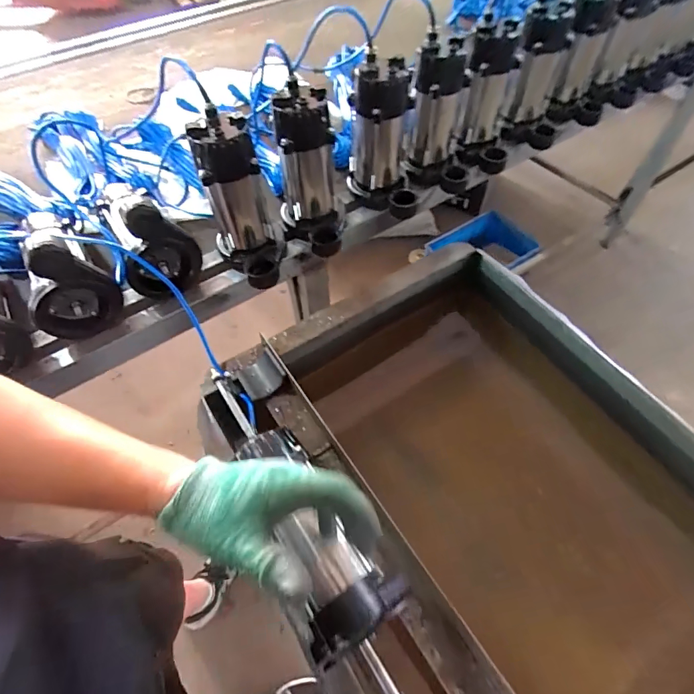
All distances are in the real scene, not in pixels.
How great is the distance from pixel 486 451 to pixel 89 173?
3.286ft

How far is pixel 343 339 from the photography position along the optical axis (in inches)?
28.87

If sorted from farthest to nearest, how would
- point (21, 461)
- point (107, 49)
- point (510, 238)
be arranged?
point (510, 238), point (107, 49), point (21, 461)

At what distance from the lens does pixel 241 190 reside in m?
0.762

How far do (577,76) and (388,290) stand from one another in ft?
2.439

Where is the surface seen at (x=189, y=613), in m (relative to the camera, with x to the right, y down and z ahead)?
(-0.400, 0.679, 1.056)

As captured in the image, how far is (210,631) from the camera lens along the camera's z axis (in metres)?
1.162

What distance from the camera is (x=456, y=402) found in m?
0.887

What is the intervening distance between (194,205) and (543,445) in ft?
2.845

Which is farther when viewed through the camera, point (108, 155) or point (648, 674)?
point (108, 155)

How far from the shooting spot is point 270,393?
0.619 meters

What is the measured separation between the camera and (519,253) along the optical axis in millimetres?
1769

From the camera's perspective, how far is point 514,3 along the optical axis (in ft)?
3.806

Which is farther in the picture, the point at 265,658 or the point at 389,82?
the point at 265,658

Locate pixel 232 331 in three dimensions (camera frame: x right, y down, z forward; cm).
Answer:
(-45.7, -6.3, 166.1)

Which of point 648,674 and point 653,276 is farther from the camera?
point 653,276

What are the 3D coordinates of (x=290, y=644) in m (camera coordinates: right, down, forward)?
(-0.153, 0.805, 1.122)

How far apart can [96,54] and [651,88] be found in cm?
164.6

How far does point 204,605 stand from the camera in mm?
1069

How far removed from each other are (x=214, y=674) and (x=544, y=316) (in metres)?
1.220

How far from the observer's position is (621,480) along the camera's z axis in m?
0.732

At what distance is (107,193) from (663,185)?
2276 millimetres

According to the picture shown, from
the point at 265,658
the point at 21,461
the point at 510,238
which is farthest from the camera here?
the point at 510,238
